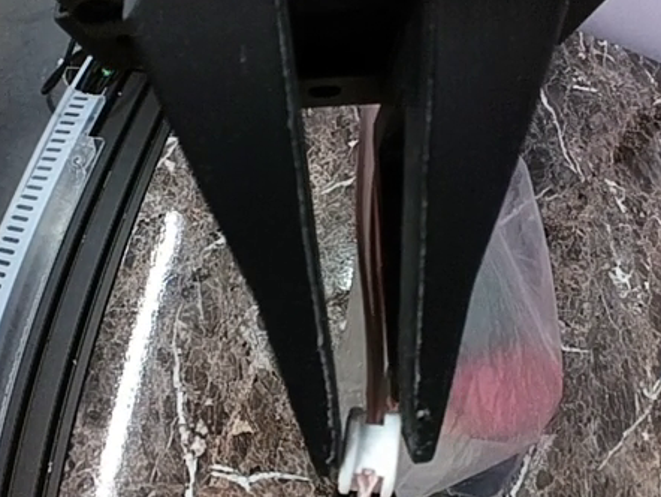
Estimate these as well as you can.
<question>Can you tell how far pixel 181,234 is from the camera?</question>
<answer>41.8 cm.</answer>
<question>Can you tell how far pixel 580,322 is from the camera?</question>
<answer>42.7 cm.</answer>
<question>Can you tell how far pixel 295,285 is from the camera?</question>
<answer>6.9 cm.</answer>
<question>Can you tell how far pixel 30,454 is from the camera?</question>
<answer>32.2 cm.</answer>
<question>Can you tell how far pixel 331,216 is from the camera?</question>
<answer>44.4 cm.</answer>
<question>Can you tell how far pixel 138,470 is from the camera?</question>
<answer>33.1 cm.</answer>
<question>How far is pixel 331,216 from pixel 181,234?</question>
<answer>12.9 cm.</answer>
